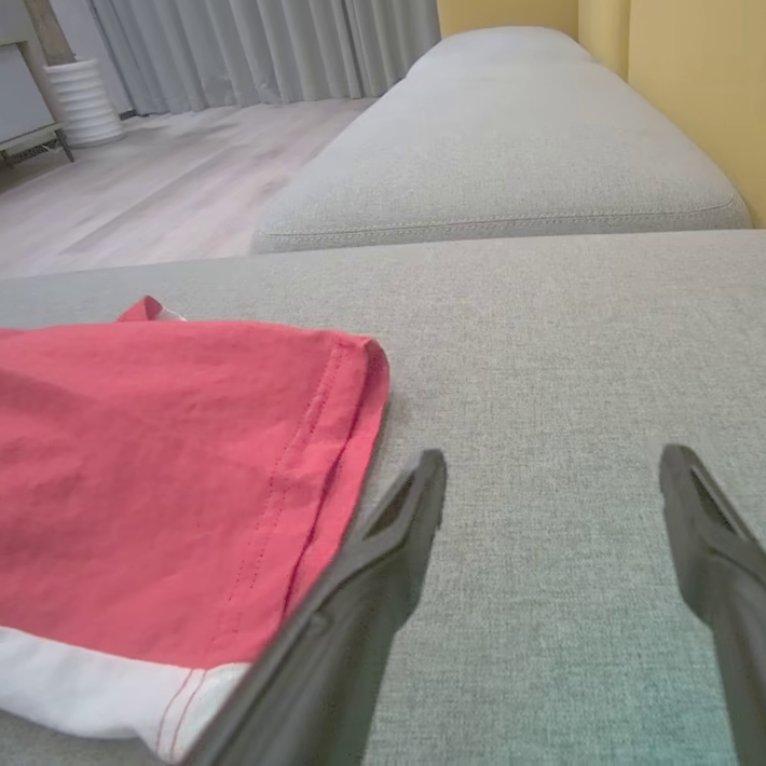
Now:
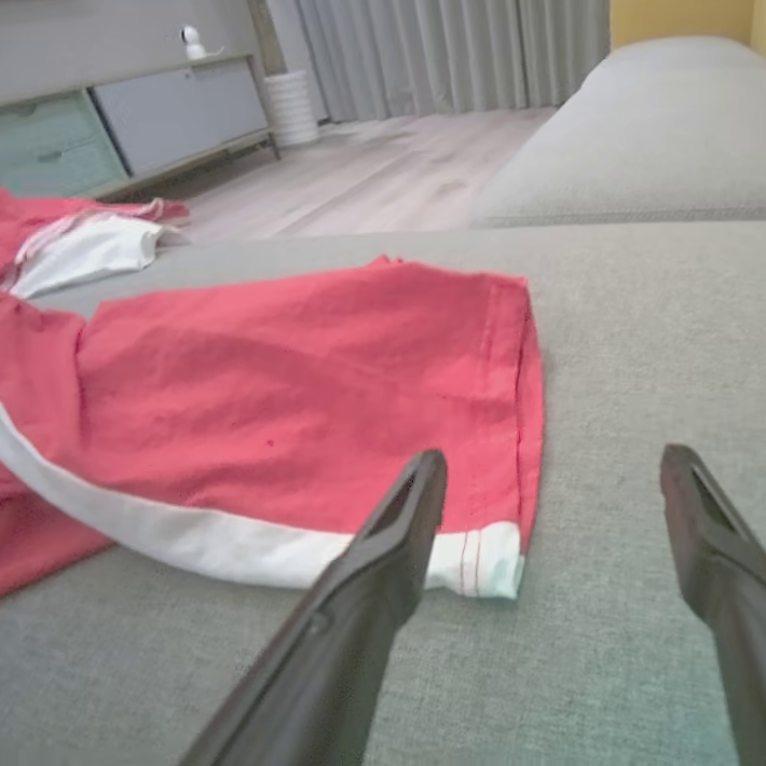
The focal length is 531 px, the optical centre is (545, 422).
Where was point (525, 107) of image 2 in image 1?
[360, 96]
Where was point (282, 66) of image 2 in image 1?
[68, 53]
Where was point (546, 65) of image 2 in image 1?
[378, 51]
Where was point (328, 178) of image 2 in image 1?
[131, 180]
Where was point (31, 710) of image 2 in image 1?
out of view
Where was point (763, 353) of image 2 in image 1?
[499, 417]
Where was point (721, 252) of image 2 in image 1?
[486, 285]
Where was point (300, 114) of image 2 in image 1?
[95, 108]
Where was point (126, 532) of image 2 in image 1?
out of view
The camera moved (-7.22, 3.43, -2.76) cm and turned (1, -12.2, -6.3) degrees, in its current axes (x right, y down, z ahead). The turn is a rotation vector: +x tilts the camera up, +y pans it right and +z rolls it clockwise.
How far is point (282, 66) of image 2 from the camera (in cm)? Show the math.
Same point in image 1: (68, 53)
Lens distortion: too large to triangulate
Depth by eye ≈ 288.2 cm
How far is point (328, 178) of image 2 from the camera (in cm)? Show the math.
Same point in image 1: (131, 180)
Lens distortion: too large to triangulate
Depth by eye ≈ 231.8 cm
